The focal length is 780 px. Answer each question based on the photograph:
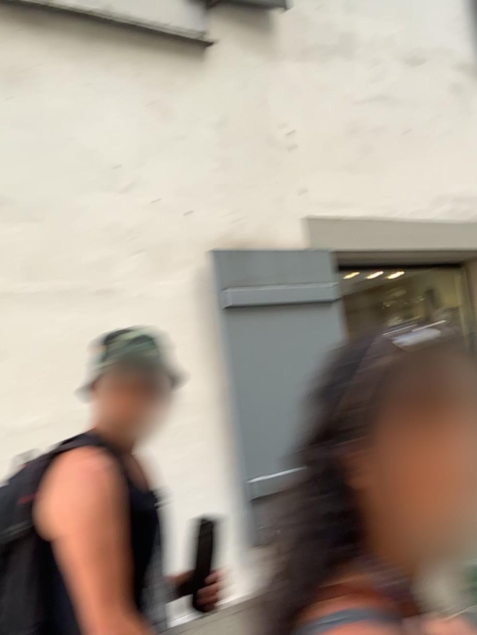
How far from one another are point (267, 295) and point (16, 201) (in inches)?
43.3

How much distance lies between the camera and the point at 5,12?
285 cm

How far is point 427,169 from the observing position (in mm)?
4203

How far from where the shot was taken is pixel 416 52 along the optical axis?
433 centimetres

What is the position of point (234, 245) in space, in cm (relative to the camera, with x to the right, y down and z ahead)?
(-2, -31, 332)

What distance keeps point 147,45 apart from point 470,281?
7.97 feet

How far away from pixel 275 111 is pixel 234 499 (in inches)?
69.5

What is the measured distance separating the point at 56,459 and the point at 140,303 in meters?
1.40

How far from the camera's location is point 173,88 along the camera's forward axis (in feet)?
10.7

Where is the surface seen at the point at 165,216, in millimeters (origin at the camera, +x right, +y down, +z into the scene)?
(-295, -411, 3143)

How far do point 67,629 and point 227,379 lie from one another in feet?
5.32

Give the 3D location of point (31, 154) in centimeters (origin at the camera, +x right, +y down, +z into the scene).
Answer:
(-76, -60, 284)

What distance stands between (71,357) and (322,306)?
1.22 meters

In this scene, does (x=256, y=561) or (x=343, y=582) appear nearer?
(x=343, y=582)

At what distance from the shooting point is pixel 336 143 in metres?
3.81

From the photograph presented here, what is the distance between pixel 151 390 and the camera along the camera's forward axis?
180 cm

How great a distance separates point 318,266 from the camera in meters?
3.51

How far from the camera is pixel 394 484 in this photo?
81 centimetres

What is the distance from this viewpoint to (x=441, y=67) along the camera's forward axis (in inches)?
176
